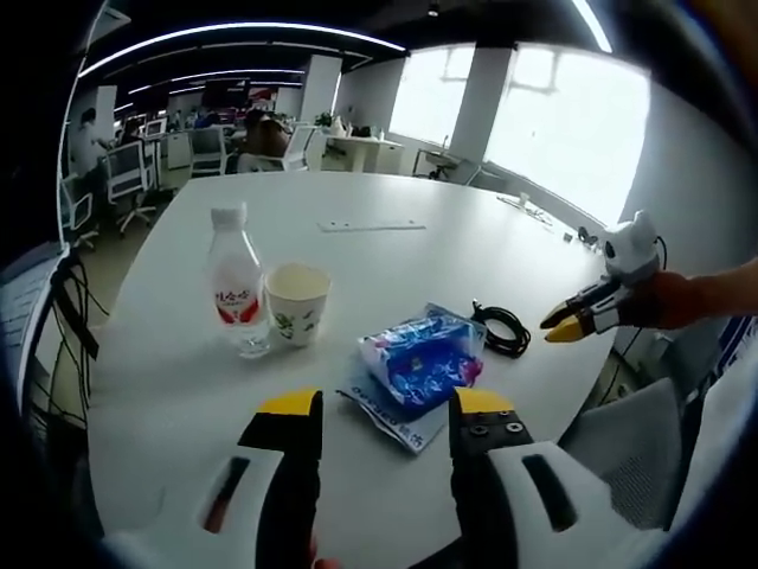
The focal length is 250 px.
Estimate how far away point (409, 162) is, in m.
3.759
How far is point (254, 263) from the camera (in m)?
0.201
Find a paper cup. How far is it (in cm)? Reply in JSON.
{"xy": [296, 304], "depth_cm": 24.1}
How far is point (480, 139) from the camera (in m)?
2.608
